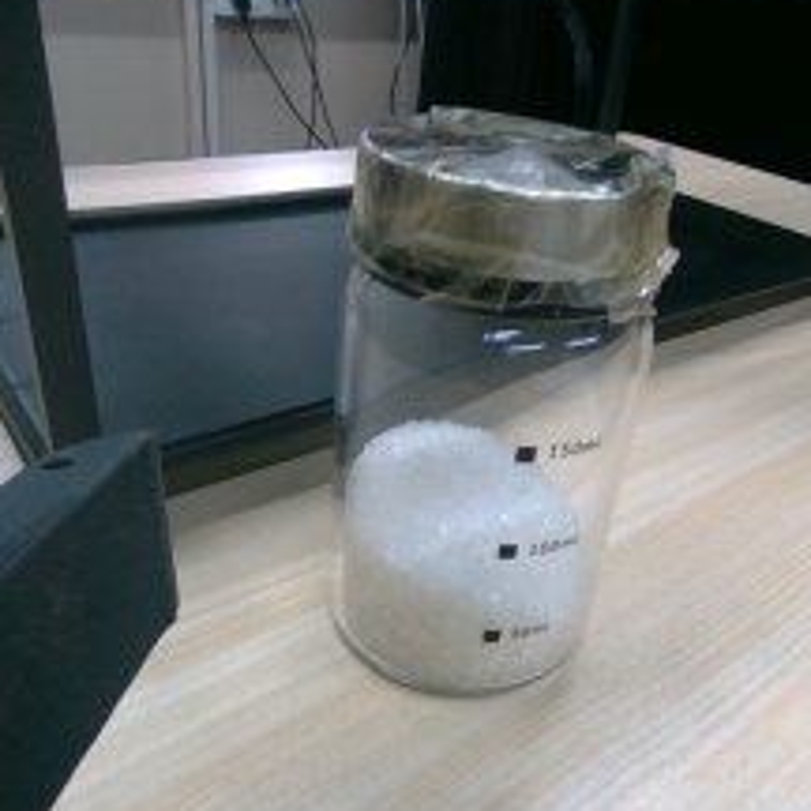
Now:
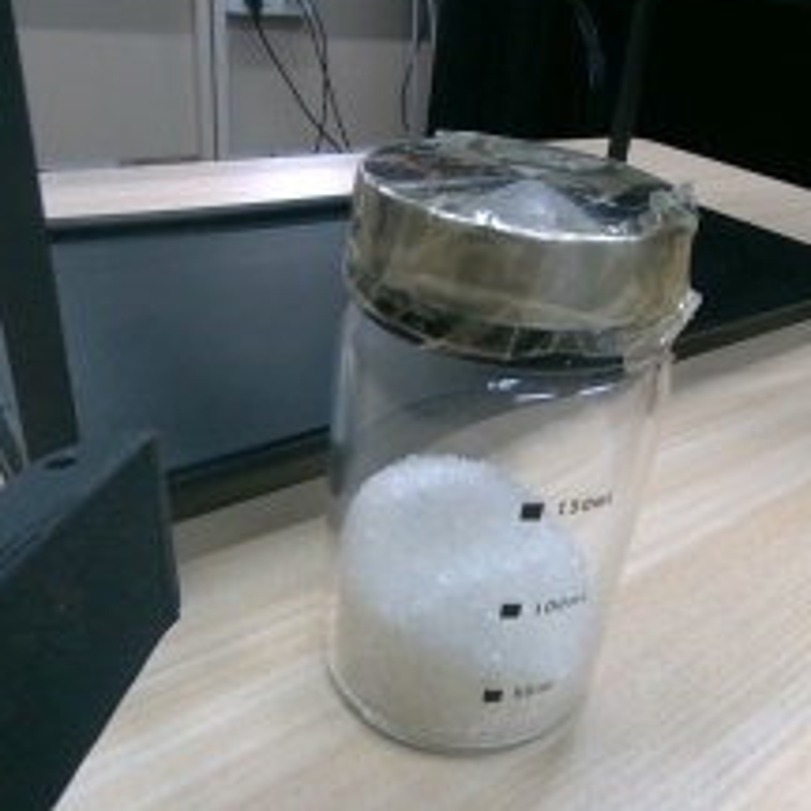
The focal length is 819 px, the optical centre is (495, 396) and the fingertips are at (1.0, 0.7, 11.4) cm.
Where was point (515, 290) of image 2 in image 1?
[508, 244]
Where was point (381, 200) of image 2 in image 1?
[383, 166]
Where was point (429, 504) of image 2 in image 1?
[429, 463]
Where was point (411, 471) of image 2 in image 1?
[411, 434]
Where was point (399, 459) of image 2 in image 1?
[400, 424]
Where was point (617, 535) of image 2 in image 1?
[604, 490]
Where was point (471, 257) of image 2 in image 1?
[466, 214]
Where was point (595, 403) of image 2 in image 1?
[582, 353]
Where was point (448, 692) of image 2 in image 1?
[450, 634]
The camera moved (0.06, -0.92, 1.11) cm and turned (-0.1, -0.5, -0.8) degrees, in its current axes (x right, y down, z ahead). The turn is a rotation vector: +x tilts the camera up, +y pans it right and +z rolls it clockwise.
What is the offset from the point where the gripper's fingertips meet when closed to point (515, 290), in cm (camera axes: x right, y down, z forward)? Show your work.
Same point in image 1: (508, 244)
Lens distortion: small
With the camera's turn undone = (508, 244) rotated by (0.1, 0.5, 0.8) degrees = (517, 243)
Parallax in y = 243 - 290 = -47 px
Pixels from centre = 243 - 396 = -153 px
Depth = (focal length · move down - pixels from centre · move ahead) / parallax = (819 · (-0.92) - (-153) · 1.11) / (-47) = (-753.48 - (-169.83)) / (-47) = -583.65 / (-47) = 12.4 cm
Right of the camera = (x - centre x) · depth / focal length = (515 - 495) · 12.4 / 819 = 0.3 cm
Down from the camera = (y - centre y) · depth / focal length = (290 - 396) · 12.4 / 819 = -1.6 cm
Offset = (right, down, depth) - fingertips = (0.3, -1.6, 12.4) - (1.0, 0.7, 11.4) = (-0.7, -2.3, 1.0) cm
Would closing now pinch that exact spot? no
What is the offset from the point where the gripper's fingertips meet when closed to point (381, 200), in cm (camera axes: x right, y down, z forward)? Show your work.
Same point in image 1: (383, 166)
Lens distortion: small
With the camera's turn undone = (383, 166) rotated by (0.1, 0.5, 0.8) degrees = (393, 163)
Parallax in y = 163 - 200 = -37 px
Pixels from centre = 163 - 396 = -233 px
Depth = (focal length · move down - pixels from centre · move ahead) / parallax = (819 · (-0.92) - (-233) · 1.11) / (-37) = (-753.48 - (-258.63)) / (-37) = -494.85 / (-37) = 13.4 cm
Right of the camera = (x - centre x) · depth / focal length = (381 - 495) · 13.4 / 819 = -1.9 cm
Down from the camera = (y - centre y) · depth / focal length = (200 - 396) · 13.4 / 819 = -3.2 cm
Offset = (right, down, depth) - fingertips = (-1.9, -3.2, 13.4) - (1.0, 0.7, 11.4) = (-2.9, -3.9, 2.0) cm
Would closing now pinch that exact spot? no
